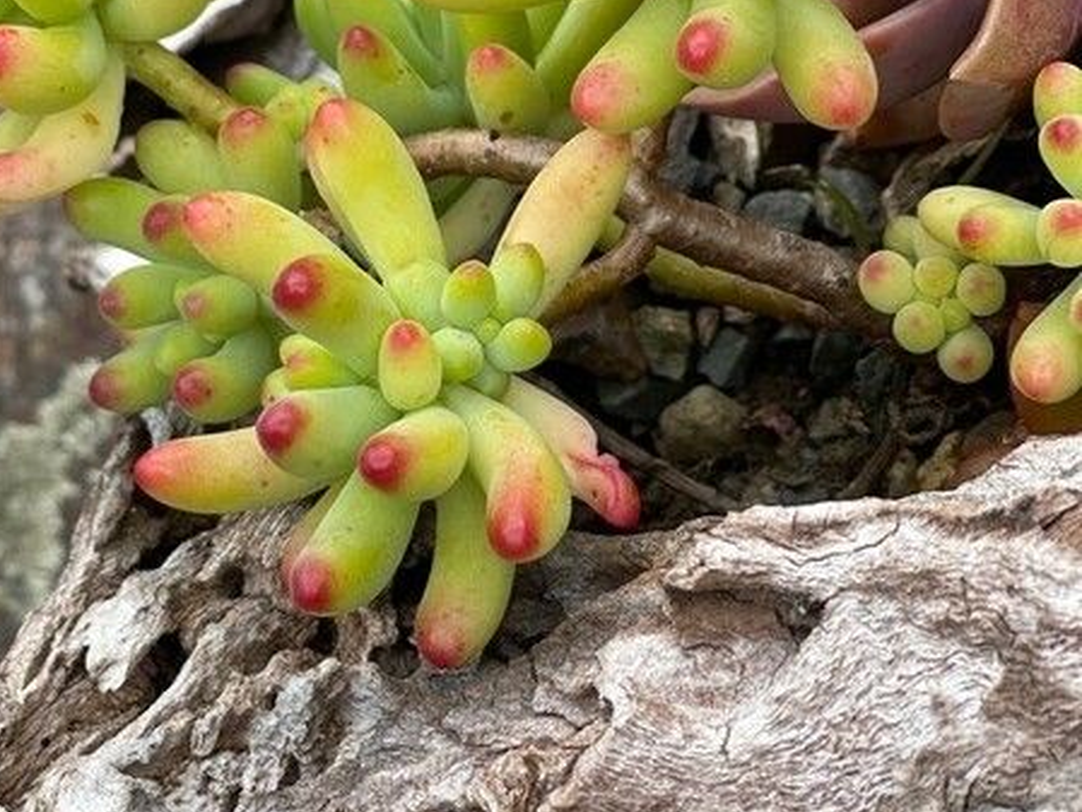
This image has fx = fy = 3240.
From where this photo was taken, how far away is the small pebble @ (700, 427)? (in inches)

approx. 14.2in

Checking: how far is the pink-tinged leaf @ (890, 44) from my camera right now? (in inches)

approx. 13.2in

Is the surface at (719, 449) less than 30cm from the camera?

no

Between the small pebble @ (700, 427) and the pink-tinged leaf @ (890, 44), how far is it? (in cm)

approx. 5.2cm

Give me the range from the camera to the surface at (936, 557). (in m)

approx. 0.291m

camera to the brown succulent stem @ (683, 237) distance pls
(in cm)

approx. 33.3cm

